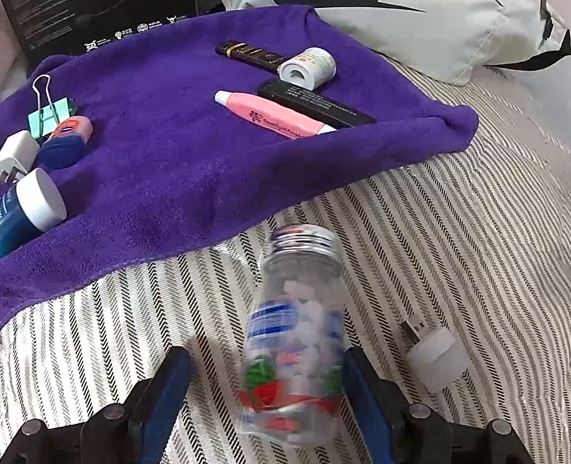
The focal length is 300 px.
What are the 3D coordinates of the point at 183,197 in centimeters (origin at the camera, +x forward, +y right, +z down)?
(11.7, -4.1, -1.5)

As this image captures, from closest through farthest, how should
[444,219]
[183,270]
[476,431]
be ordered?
1. [476,431]
2. [183,270]
3. [444,219]

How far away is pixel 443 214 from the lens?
0.16 metres

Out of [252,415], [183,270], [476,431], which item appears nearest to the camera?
[476,431]

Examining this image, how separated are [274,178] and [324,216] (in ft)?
0.12

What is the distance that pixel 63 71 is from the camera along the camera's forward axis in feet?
0.62

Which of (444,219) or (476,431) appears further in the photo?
(444,219)

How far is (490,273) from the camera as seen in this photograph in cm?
14.6

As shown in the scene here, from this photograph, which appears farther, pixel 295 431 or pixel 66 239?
pixel 66 239

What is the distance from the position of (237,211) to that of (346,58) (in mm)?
164

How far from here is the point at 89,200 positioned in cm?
14.8

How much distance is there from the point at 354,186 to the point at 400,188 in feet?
0.10

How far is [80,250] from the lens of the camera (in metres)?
0.11

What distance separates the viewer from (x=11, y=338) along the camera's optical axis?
10.7 cm

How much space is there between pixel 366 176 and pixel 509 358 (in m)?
0.13

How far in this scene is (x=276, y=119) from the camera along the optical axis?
0.17 meters

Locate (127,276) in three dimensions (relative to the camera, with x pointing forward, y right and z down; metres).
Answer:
(0.132, -0.077, 0.020)

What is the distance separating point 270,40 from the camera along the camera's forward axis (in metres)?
0.24

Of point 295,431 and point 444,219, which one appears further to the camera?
point 444,219

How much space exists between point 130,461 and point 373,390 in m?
0.07

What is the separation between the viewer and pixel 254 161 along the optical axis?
12.3 cm

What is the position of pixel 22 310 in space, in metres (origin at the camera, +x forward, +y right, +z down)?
(0.115, -0.147, 0.038)

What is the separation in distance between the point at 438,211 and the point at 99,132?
0.759 feet
